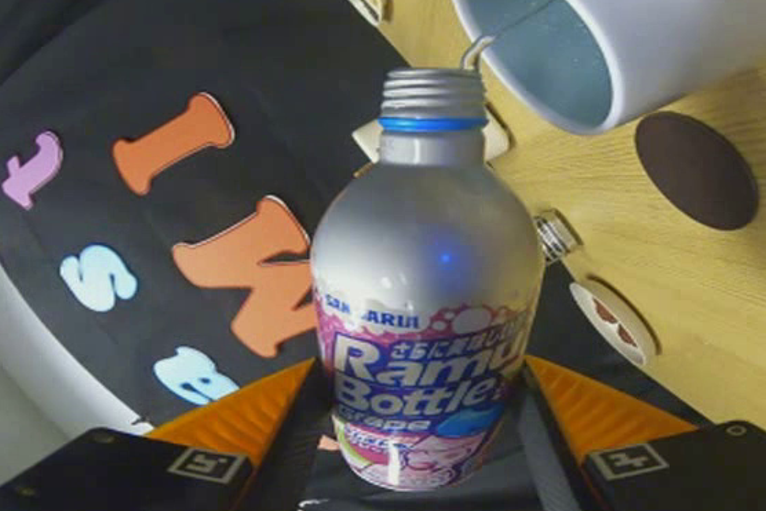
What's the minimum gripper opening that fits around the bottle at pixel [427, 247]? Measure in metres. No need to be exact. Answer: approximately 0.06 metres
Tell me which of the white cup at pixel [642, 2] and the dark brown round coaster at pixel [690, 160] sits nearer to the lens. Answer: the white cup
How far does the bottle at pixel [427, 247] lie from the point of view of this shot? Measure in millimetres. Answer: approximately 101 millimetres
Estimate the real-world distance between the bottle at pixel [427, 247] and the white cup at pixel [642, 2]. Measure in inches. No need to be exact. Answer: approximately 3 inches
